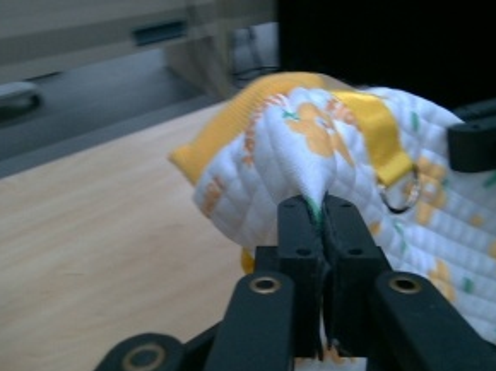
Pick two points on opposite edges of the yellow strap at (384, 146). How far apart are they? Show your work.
Actual size ≈ 4.2 cm
Edges: (356, 91), (400, 176)
Size in pixels = √((400 - 356)² + (176 - 91)²) = 96 px
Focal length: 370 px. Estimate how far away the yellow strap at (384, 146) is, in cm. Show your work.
Depth = focal length × actual size / size in pixels = 370 × 4.2 / 96 = 16.2 cm
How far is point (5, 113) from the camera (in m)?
1.570
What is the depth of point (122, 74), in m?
1.891
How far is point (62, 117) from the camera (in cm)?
156.8
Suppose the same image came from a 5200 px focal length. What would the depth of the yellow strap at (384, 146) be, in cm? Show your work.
Depth = focal length × actual size / size in pixels = 5200 × 4.2 / 96 = 227.5 cm
